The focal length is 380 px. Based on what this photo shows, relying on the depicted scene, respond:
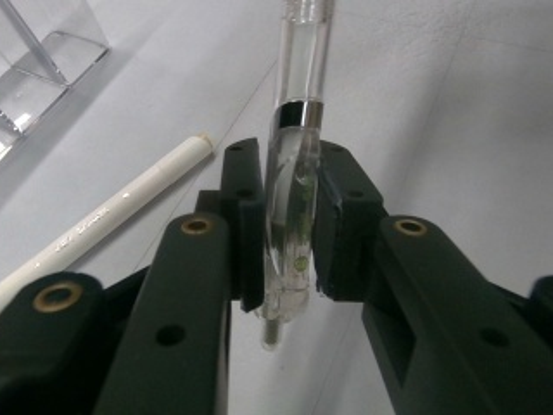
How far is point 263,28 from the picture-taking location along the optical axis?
0.783 ft

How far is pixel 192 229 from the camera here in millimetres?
79

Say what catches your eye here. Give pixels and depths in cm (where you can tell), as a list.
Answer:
- clear pen (305, 52)
- white pen (88, 225): 16.4 cm

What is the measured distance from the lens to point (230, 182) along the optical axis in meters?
0.092

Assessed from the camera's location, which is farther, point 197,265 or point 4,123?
point 4,123

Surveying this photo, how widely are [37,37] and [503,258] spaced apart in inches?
9.87

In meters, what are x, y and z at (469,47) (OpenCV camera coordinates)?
(0.107, -0.089, 0.213)

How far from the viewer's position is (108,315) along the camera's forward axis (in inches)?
2.49

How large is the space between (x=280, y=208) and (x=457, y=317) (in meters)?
0.050

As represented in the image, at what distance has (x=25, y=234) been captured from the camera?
177 mm

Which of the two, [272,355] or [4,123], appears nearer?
[272,355]

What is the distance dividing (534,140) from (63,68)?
25.7cm

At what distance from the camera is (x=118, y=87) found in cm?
22.4

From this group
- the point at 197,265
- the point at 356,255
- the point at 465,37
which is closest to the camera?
the point at 197,265

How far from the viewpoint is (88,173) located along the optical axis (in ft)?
0.632

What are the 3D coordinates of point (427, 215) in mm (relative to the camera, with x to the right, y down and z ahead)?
(65, 3, 165)

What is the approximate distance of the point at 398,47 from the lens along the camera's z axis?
0.219m

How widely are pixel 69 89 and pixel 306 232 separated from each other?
205 millimetres
